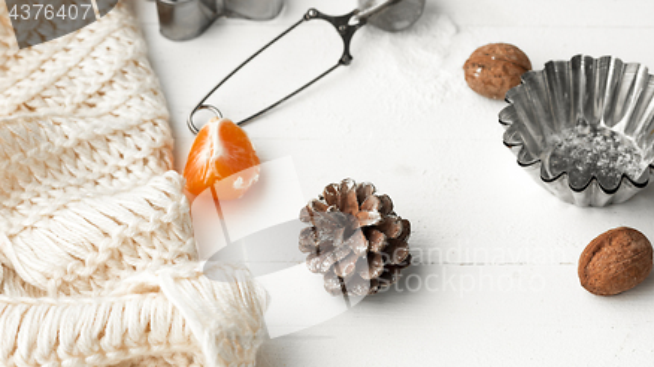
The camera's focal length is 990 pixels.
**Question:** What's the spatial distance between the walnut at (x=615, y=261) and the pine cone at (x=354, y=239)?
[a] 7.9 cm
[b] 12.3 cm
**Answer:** b

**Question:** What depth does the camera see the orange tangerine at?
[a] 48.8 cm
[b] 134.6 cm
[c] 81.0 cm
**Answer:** a

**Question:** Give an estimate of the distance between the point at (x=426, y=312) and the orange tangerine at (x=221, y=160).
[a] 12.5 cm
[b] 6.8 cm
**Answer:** a

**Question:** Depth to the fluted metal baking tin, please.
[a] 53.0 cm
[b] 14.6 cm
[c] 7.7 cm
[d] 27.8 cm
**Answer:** a

